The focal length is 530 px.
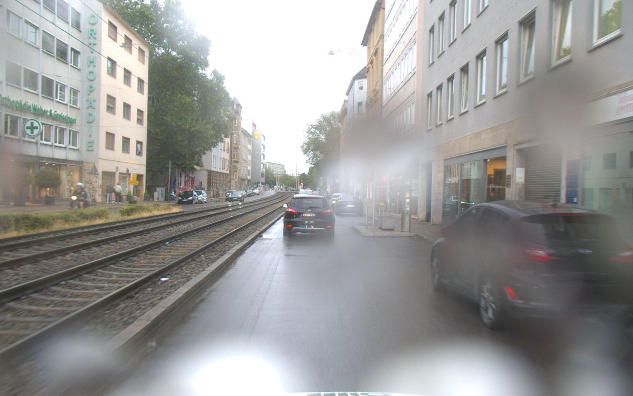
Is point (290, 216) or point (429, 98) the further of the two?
point (429, 98)

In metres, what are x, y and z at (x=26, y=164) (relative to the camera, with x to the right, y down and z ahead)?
(-21.63, -2.09, 39.00)

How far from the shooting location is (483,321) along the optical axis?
5974 millimetres

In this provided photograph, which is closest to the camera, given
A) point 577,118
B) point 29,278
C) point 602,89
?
point 29,278

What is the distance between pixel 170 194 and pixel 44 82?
30.1 m

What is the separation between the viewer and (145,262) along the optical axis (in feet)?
40.2

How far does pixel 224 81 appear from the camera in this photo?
66.8 m

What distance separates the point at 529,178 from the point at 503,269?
36.6 feet

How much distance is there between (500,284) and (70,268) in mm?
8385

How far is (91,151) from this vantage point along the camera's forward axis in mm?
46532

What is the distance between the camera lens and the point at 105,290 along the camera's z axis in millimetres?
8838

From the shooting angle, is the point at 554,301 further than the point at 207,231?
No

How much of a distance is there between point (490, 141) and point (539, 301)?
1381 cm

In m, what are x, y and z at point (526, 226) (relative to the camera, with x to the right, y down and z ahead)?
(2.33, 0.34, 6.05)

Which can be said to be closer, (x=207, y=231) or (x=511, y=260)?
(x=511, y=260)

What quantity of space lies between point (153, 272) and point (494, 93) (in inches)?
513

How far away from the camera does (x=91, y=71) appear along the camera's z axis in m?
46.5

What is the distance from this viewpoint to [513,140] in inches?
656

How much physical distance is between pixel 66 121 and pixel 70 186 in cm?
607

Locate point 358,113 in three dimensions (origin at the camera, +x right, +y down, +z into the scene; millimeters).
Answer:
(5239, -11137, 76594)

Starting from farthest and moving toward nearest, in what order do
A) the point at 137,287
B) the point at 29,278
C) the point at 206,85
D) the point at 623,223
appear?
1. the point at 206,85
2. the point at 29,278
3. the point at 137,287
4. the point at 623,223

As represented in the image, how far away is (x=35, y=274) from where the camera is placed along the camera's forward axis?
9901 mm

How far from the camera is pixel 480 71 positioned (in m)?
20.5
